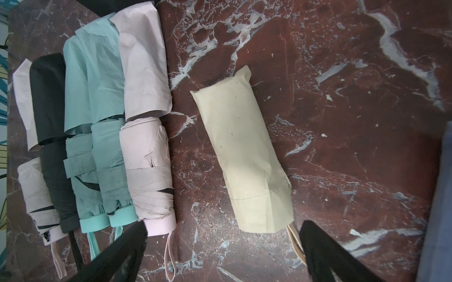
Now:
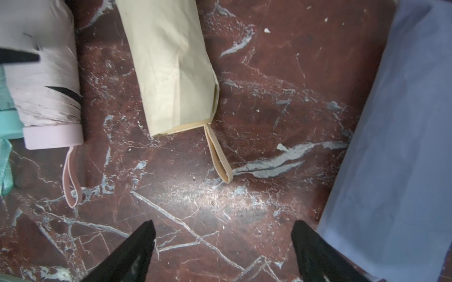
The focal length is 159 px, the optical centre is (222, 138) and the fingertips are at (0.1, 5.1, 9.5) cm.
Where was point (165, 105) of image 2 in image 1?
[259, 214]
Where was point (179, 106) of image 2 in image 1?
[272, 217]
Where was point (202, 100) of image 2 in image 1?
[285, 206]
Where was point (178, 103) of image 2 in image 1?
[270, 214]
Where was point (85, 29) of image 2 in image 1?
[173, 138]
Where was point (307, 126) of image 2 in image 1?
[377, 214]
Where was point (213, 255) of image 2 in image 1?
out of view
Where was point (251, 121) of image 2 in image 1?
[321, 209]
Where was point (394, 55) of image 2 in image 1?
out of view
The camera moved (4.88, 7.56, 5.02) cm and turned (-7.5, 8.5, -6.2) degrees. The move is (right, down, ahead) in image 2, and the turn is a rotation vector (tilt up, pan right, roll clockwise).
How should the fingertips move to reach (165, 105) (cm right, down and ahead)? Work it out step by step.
Match in image 1: (259, 214)
Lens distortion: small, but non-square pixels can throw off triangulation
Estimated depth ≈ 12.2 cm
Right of the camera = (x − centre x) × depth / focal length = (165 − 222) × 12.2 / 159 = -4.4 cm
Down from the camera = (y − centre y) × depth / focal length = (105 − 138) × 12.2 / 159 = -2.5 cm
Offset = (right, down, depth) − fingertips = (-4.4, -2.5, 12.2) − (0.1, 5.1, 9.5) = (-4.5, -7.6, 2.7) cm
Is that point where the fingertips would close? no
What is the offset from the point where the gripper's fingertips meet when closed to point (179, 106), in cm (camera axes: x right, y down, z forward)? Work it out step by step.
Match in image 1: (272, 217)
Lens distortion: small, but non-square pixels can throw off triangulation
Estimated depth ≈ 11.7 cm
Right of the camera ≈ -3.1 cm
Down from the camera ≈ -2.2 cm
Offset = (right, down, depth) − fingertips = (-3.1, -2.2, 11.7) − (0.1, 5.1, 9.5) = (-3.2, -7.3, 2.2) cm
Is that point where the fingertips would close? no
